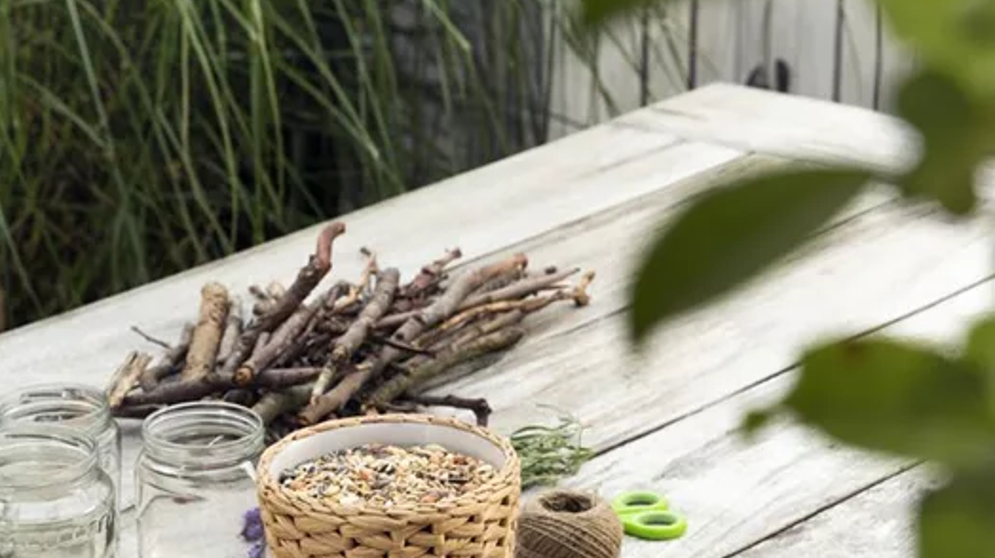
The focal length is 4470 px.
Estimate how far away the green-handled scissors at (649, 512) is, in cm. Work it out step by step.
Edge pixels: (616, 514), (685, 518)
Real span parallel to the image plane ≈ 3.8 cm
Apparent span = √((685 − 616)² + (518 − 514)²) = 69 px
Distance from the camera = focal length × real span / apparent span = 4470 × 3.8 / 69 = 246.2 cm
